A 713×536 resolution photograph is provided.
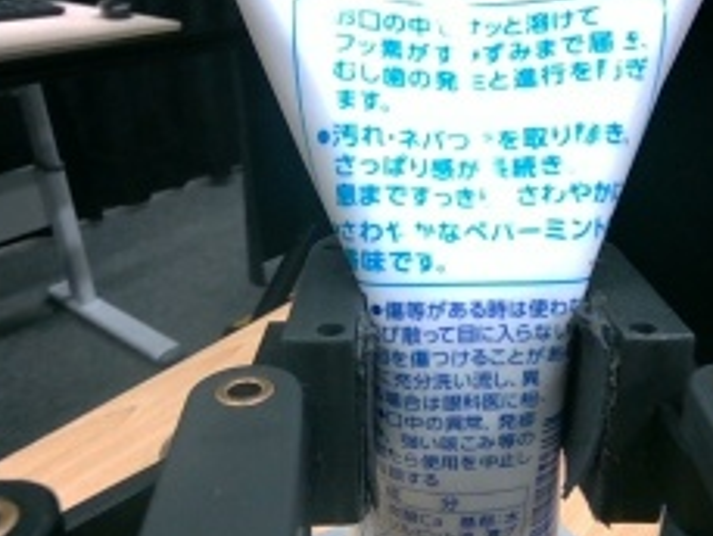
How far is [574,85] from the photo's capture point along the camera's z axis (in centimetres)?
8.1

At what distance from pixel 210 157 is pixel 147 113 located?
0.292 meters

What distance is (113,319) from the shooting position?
1670mm

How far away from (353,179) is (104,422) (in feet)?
1.314

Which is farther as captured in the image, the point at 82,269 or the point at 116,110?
the point at 116,110

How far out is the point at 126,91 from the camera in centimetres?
219.4

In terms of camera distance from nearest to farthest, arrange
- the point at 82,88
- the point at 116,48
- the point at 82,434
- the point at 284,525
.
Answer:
the point at 284,525, the point at 82,434, the point at 116,48, the point at 82,88

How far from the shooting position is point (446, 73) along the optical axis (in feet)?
0.270

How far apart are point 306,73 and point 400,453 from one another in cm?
5.2

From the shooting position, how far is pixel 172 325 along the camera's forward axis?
5.564 feet

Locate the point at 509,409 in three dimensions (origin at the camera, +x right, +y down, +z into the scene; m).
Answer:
(0.021, 0.019, 0.090)

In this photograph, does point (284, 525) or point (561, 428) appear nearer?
point (284, 525)

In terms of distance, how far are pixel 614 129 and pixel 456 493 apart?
0.175ft

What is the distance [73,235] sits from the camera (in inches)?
65.43

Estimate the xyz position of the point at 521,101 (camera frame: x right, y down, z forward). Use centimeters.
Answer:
(2.0, -2.0, 8.2)

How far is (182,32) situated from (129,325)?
2.420 ft

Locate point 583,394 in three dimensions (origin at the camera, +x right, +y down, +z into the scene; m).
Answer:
(0.030, 0.017, 0.087)

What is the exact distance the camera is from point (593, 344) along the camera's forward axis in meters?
0.083

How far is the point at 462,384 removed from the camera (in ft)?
0.293

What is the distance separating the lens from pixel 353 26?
0.269 ft

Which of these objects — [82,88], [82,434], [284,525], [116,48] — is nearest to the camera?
[284,525]

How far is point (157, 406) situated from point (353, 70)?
15.96 inches
